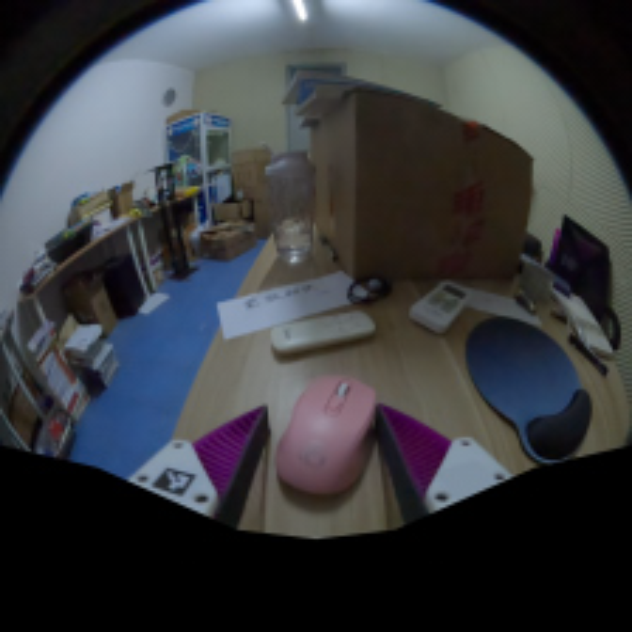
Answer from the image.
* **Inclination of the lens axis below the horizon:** 36°
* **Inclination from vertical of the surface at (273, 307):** 89°
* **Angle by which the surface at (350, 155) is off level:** 89°
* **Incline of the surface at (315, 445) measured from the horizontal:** 21°
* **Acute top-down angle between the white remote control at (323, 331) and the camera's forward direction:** 76°
